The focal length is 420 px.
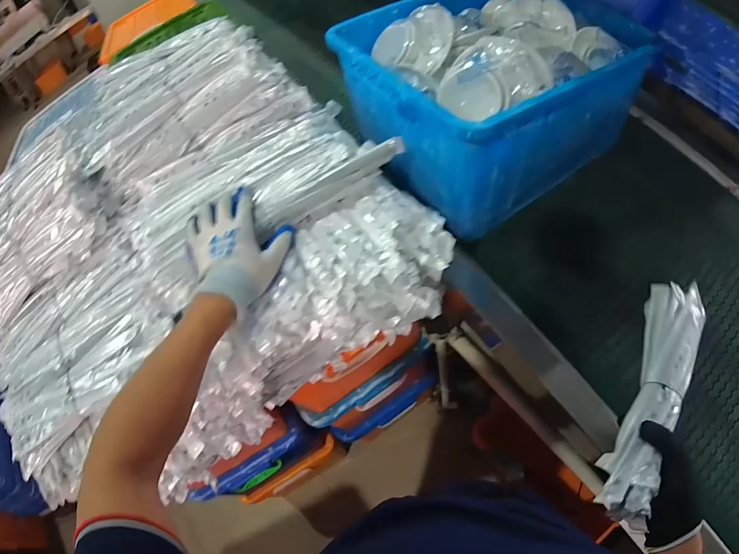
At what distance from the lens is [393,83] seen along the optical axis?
0.52 metres

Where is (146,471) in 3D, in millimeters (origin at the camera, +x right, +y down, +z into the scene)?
(-198, 170, 295)

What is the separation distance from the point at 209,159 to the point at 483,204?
438 millimetres

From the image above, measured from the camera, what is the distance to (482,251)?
2.349 feet

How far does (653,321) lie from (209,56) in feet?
2.71

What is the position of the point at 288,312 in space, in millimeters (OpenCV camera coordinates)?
(-96, 42, 482)

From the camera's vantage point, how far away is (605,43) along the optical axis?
1.900ft

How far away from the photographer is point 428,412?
1.37 meters

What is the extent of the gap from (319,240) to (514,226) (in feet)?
1.31

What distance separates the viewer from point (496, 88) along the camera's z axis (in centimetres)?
50.6

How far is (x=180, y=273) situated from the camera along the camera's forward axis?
19.69 inches

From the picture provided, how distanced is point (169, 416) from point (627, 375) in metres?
0.59

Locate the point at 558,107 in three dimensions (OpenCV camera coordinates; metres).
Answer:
(0.260, -0.235, 0.500)

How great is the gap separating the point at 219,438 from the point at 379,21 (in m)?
0.75

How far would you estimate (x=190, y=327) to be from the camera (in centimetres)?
39.3

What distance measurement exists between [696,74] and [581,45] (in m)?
0.34

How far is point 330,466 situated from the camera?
136.7cm

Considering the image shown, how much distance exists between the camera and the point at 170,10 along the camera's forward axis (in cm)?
110.0
